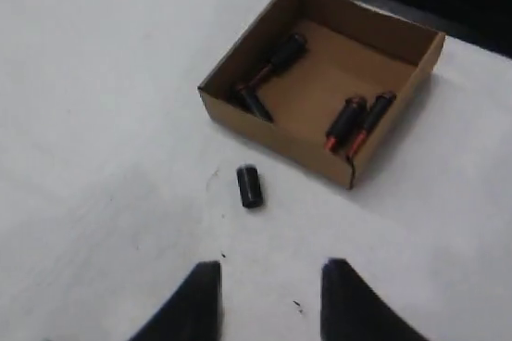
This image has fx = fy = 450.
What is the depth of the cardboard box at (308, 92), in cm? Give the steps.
Real size ≈ 14.7 cm
Edge pixels: (278, 152), (354, 3)
Size in the image = √((354 − 278)² + (152 − 3)²) = 167 px
Distance = focal length × real size ÷ size in the image = 450 × 14.7 ÷ 167 = 39.6 cm
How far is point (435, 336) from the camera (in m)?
0.324
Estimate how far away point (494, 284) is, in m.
0.336
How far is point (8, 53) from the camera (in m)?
0.450
